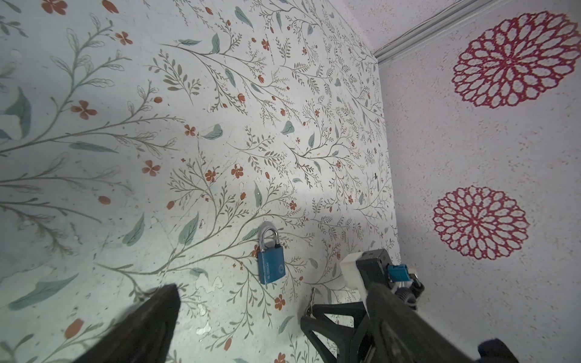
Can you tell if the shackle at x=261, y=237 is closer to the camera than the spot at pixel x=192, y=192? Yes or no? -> No
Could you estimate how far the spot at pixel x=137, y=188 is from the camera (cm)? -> Around 17.9 cm.
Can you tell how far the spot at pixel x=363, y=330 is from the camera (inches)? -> Estimated at 8.8 in.
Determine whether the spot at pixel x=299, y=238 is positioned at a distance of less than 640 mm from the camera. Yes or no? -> Yes
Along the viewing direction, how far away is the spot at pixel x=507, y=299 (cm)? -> Depth: 46.9 cm.
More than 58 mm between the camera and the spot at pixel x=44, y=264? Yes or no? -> Yes
